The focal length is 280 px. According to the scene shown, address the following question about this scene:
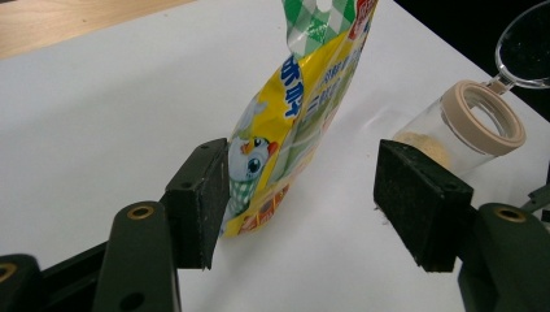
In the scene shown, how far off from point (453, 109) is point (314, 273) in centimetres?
19.5

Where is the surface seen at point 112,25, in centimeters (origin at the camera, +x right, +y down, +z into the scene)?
(-18.3, -14.7, 31.4)

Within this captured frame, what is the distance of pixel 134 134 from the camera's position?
0.24m

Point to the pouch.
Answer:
(295,122)

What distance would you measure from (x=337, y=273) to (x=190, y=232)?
19.7 cm

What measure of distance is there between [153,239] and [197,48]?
0.968 feet

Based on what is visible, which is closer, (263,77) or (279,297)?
(279,297)

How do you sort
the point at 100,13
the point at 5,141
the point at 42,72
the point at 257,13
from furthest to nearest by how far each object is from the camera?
the point at 257,13
the point at 100,13
the point at 42,72
the point at 5,141

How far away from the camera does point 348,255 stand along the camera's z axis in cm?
24.9

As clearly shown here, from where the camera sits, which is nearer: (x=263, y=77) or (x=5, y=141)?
(x=5, y=141)

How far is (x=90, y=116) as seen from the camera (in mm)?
234

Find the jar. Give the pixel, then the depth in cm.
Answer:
(465, 128), 25.2 cm

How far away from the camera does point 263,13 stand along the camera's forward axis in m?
0.39

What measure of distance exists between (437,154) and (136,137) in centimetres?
28.6

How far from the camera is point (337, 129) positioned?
32.2 centimetres

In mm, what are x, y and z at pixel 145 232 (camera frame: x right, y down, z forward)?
(-29, 17, 62)

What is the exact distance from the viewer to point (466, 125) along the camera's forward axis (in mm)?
251

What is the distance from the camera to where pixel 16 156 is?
0.20m

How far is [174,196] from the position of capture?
0.07 m
